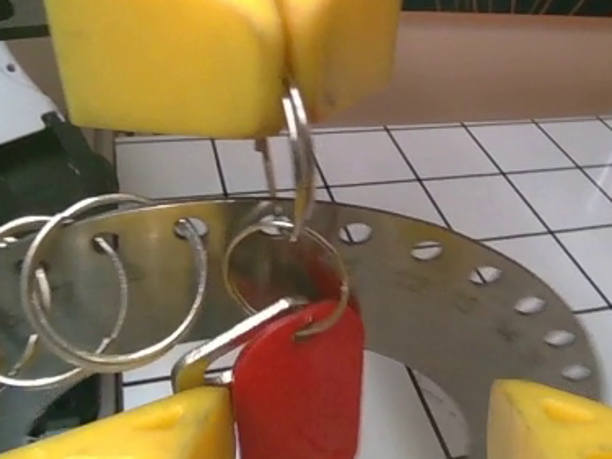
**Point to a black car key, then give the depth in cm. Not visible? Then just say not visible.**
not visible

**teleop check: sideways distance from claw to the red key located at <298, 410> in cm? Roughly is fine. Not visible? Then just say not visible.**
1 centimetre left

